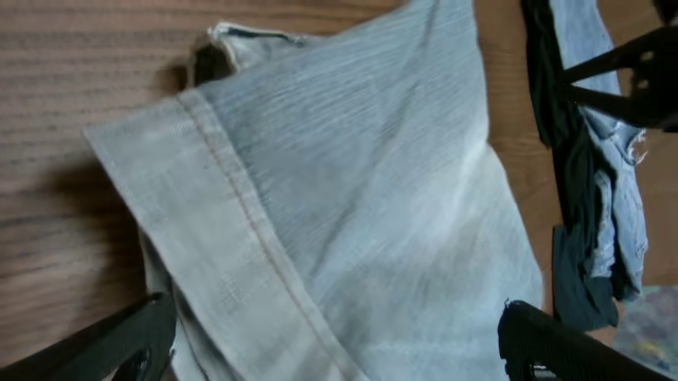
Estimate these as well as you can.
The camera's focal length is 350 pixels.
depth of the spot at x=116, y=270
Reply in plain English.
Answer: In this image, the depth of the spot at x=116, y=270 is roughly 13.3 cm.
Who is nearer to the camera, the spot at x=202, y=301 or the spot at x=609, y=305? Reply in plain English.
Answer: Between the spot at x=202, y=301 and the spot at x=609, y=305, the one that comes first in depth is the spot at x=202, y=301.
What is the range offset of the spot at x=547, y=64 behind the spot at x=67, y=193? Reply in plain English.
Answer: Depth-wise, the spot at x=547, y=64 exceeds the spot at x=67, y=193 by 38.0 cm.
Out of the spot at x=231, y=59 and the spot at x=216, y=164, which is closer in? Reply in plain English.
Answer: Of the spot at x=231, y=59 and the spot at x=216, y=164, the lower depth value goes to the spot at x=216, y=164.
